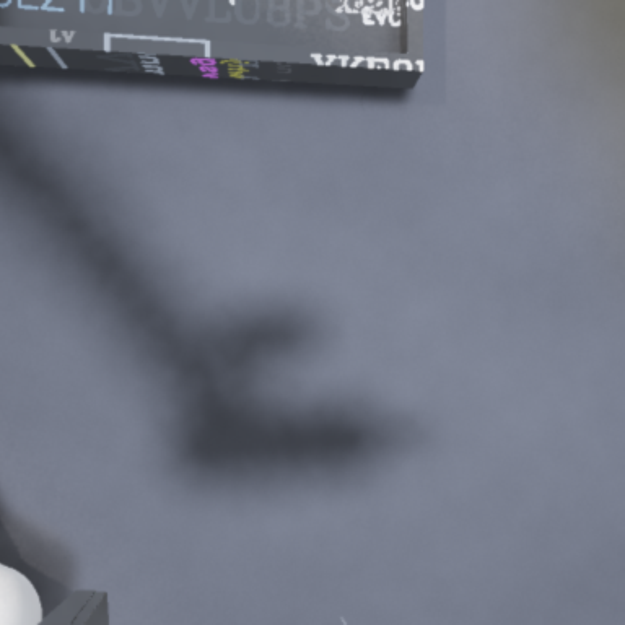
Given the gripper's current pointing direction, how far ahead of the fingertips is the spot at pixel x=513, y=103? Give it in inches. Roughly 5.0 inches.
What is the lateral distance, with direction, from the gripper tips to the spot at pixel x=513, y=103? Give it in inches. Probably 1.9 inches right.
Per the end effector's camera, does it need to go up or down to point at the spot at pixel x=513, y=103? That's a move up.
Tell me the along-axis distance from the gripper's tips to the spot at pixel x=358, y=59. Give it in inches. The spot at pixel x=358, y=59: 4.1 inches.
